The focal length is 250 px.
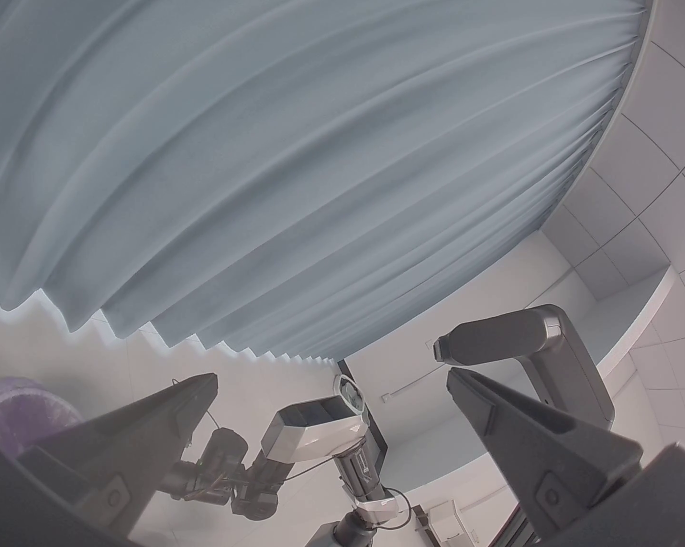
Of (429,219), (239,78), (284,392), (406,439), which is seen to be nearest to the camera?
(239,78)

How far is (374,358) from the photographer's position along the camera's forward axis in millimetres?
2482

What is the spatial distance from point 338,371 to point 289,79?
2536mm

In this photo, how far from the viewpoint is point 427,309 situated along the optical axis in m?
2.42

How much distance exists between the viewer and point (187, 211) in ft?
1.24

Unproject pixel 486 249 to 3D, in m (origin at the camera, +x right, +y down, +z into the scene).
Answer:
(1.092, -0.169, 1.718)

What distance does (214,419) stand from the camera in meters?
0.79

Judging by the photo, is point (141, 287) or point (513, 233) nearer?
point (141, 287)

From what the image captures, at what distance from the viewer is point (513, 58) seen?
16.97 inches

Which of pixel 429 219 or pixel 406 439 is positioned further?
pixel 406 439

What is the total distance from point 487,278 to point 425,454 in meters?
1.68

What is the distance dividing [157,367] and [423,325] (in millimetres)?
2235

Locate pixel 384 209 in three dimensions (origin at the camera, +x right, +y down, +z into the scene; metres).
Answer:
(0.120, -0.182, 0.681)

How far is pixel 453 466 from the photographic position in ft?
4.25

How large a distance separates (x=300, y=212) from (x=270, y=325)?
0.71m

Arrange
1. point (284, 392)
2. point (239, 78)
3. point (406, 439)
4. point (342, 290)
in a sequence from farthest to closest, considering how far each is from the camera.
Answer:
point (406, 439) → point (284, 392) → point (342, 290) → point (239, 78)

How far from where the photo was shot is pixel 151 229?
0.38m

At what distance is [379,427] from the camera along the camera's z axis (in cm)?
227.3

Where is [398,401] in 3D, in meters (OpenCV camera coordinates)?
(0.561, 1.266, 2.292)

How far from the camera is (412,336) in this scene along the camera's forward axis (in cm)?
240.9

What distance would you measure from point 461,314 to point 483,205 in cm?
151.5

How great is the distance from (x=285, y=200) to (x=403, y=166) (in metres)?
0.35

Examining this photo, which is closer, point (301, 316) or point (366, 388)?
point (301, 316)
